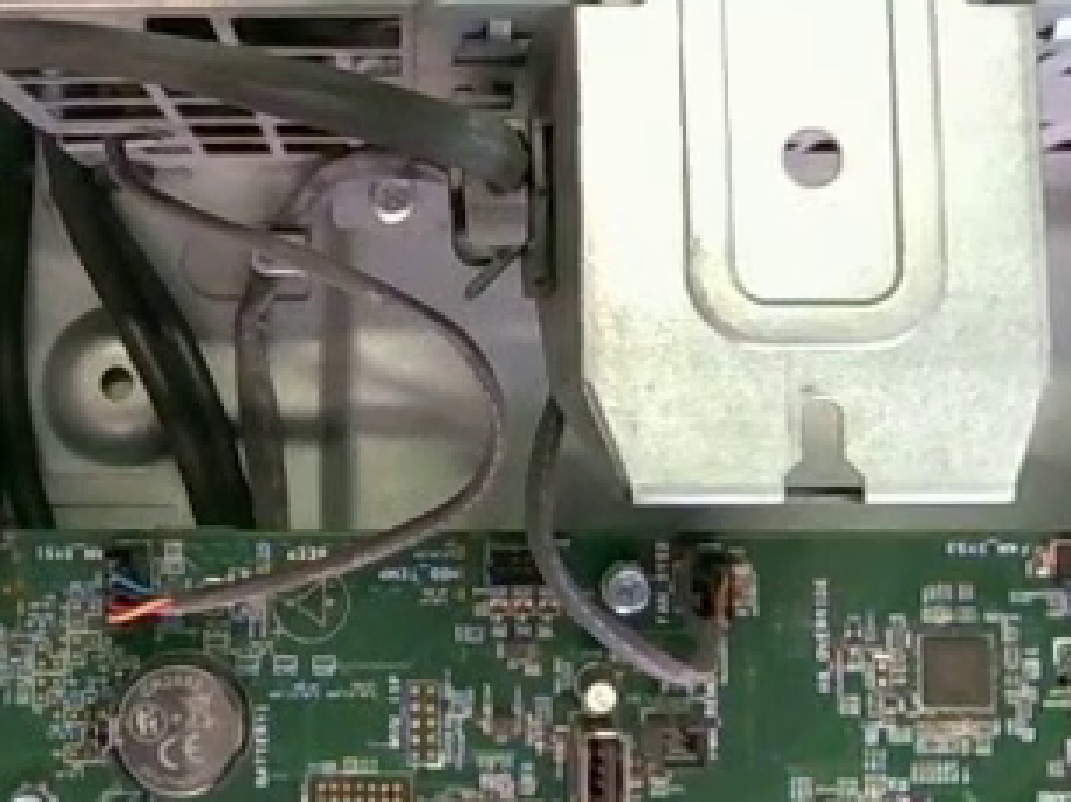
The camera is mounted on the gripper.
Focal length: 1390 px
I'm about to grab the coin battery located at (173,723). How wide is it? Roughly 0.021 m
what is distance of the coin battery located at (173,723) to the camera Roughly 0.214 m
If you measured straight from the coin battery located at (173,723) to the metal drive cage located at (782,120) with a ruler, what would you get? Roughly 0.131 m
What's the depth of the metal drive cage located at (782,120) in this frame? Roughly 0.143 m
